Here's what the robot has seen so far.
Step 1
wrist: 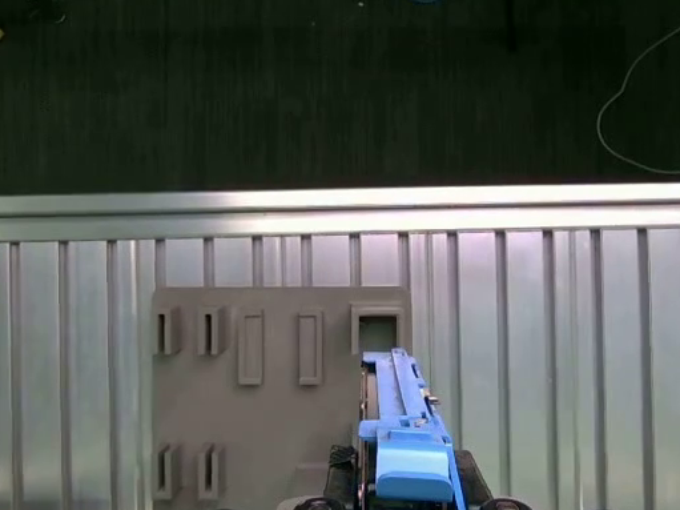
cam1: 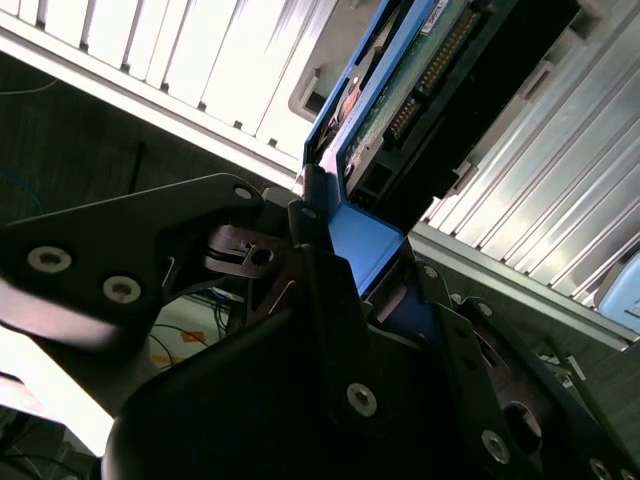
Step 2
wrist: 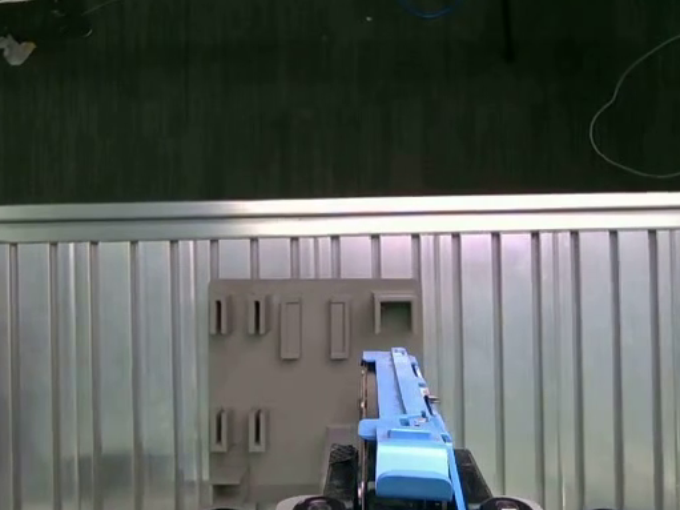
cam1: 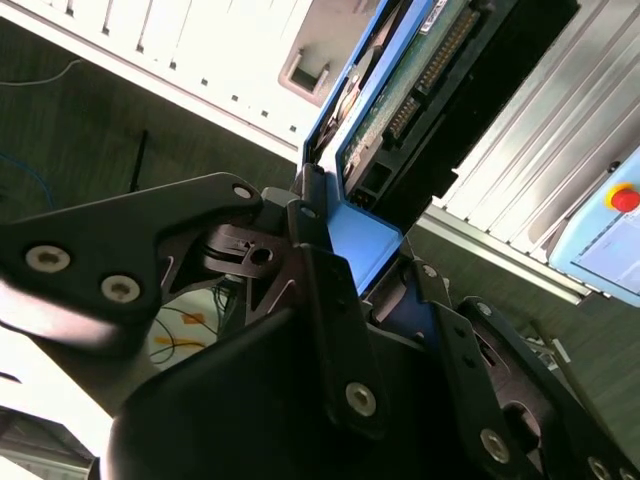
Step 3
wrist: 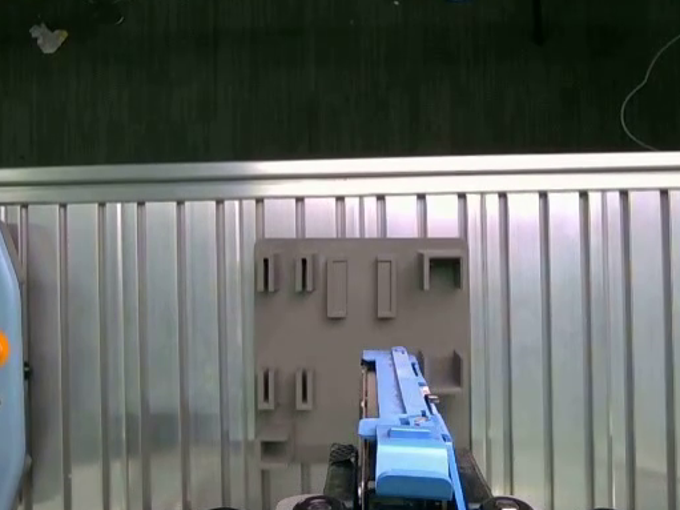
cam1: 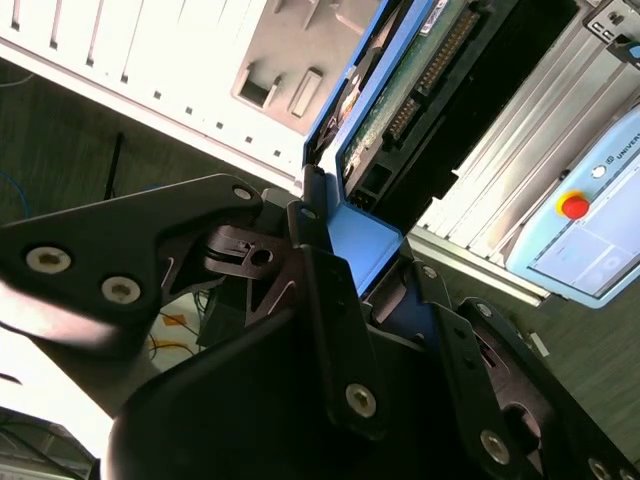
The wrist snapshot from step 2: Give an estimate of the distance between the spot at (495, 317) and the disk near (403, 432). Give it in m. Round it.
about 0.4 m
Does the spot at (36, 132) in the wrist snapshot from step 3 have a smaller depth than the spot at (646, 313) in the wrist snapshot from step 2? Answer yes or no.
no
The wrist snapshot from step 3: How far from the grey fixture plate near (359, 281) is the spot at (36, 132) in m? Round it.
about 1.2 m
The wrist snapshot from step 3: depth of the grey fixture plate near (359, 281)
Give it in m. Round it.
about 0.5 m
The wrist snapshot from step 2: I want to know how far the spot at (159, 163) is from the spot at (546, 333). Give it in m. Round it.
about 1.1 m
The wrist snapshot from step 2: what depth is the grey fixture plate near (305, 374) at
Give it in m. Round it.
about 0.5 m
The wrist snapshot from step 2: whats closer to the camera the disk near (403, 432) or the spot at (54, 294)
the disk near (403, 432)
